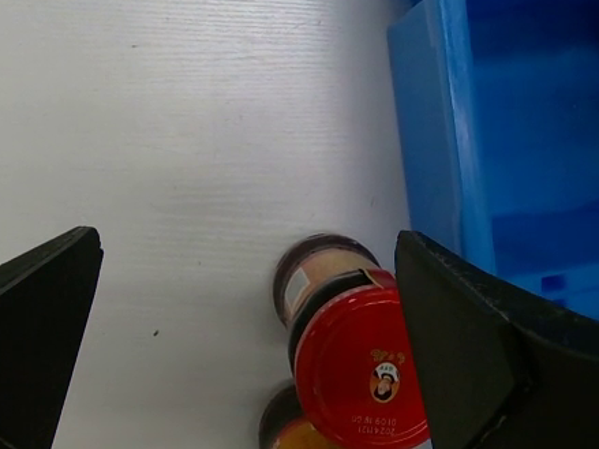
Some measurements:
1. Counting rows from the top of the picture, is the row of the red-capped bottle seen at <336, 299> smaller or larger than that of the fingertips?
larger
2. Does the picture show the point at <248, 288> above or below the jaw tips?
below
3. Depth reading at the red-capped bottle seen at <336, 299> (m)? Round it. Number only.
0.20
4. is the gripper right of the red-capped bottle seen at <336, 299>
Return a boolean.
false
